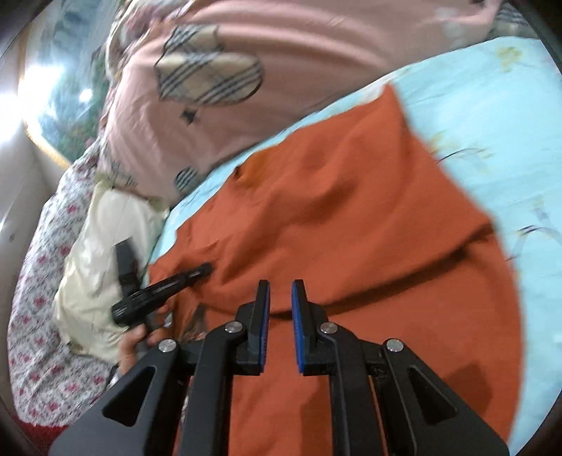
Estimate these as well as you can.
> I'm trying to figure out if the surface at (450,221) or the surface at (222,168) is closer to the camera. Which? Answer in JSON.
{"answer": "surface at (450,221)"}
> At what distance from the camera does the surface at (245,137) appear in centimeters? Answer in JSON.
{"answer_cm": 37.9}
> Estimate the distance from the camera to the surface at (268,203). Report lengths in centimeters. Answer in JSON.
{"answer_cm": 25.4}
